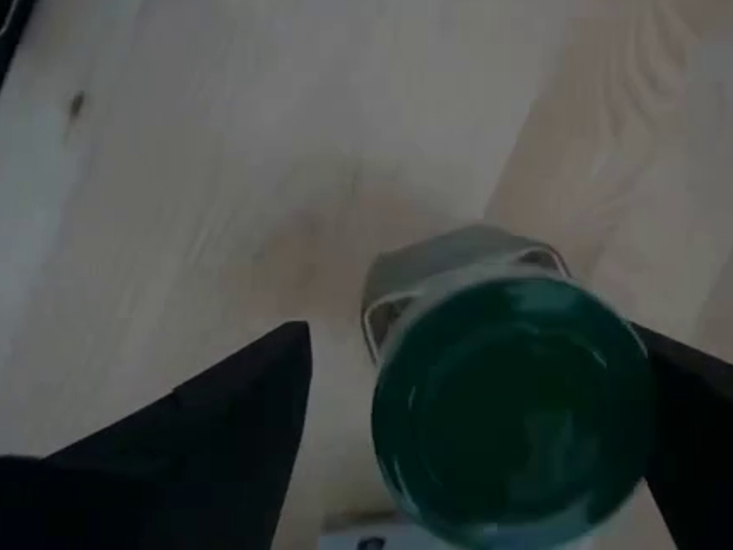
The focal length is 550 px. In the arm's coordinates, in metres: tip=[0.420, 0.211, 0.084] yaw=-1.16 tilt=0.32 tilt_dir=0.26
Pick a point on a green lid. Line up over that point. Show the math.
Green lid: pixel (513, 405)
Where the gripper would land: (459, 339)
Offset right in the image ≈ 0.004 m
Offset up in the image ≈ -0.004 m
Image right, in the arm's axes = (cos(yaw), sin(yaw)) = (cos(-1.16), sin(-1.16)) = (0.399, -0.917)
Image up, in the arm's axes = (-sin(yaw), cos(yaw)) = (0.917, 0.399)
Move = offset right × image right + offset up × image up = 0.004 × (0.399, -0.917) + (-0.004) × (0.917, 0.399) = (-0.002, -0.005) m
Goal = tip + move = (0.420, 0.211) + (-0.002, -0.005) = (0.418, 0.206) m
Length of the move = √((-0.002)² + (-0.005)²) = 0.005 m
Already lined up (within 0.02 m)? 0.005 < 0.02, so yes
